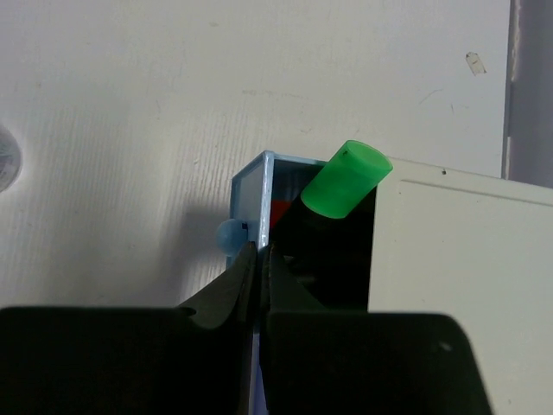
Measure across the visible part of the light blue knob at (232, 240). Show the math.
Actual span ~ 1.7 cm
Opposite edges: (232, 219), (232, 255)
Span in the image = 255 - 219 = 36 px
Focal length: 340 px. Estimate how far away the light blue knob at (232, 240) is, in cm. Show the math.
Depth = focal length * actual span / span in the image = 340 * 1.7 / 36 = 16.1 cm
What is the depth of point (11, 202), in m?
0.24
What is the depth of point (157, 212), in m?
0.27
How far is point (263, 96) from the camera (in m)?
0.30
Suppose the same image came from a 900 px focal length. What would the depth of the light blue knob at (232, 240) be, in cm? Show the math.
Depth = focal length * actual span / span in the image = 900 * 1.7 / 36 = 42.5 cm
